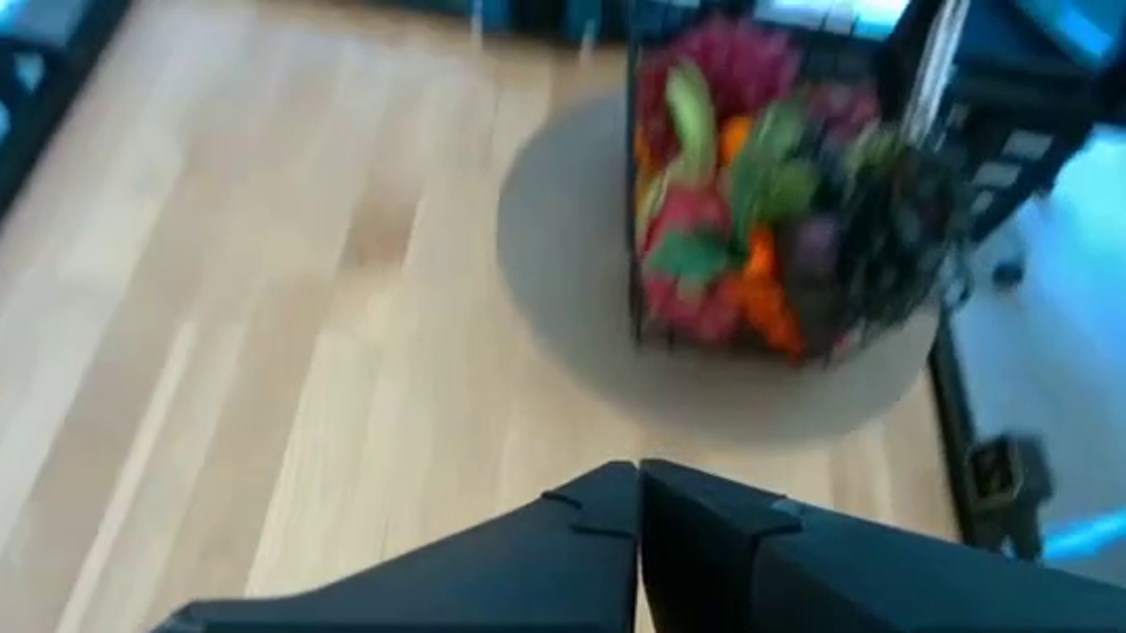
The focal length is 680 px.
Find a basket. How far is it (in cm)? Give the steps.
Location: (838, 312)
Edges: (627, 182), (962, 182)
Apparent size = 962 - 627 = 335 px
Real size ~ 22.7 cm
Depth = focal length * real size / apparent size = 680 * 22.7 / 335 = 46.1 cm
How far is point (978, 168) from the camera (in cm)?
76.3
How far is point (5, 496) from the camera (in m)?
0.397
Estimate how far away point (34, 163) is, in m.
0.517
